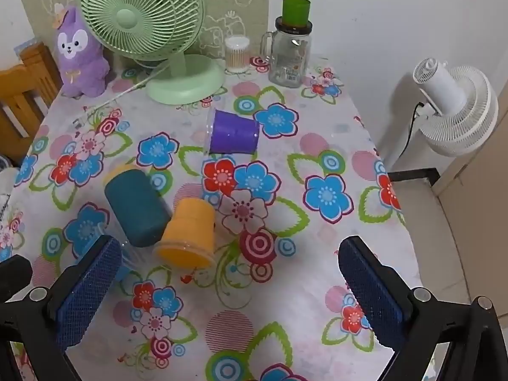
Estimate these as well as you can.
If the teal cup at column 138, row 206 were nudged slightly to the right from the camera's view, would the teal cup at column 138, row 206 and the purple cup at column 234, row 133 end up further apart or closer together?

closer together

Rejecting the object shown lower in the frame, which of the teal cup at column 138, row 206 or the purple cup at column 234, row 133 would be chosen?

the purple cup

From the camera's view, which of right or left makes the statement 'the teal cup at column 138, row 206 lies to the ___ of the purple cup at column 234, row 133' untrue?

right

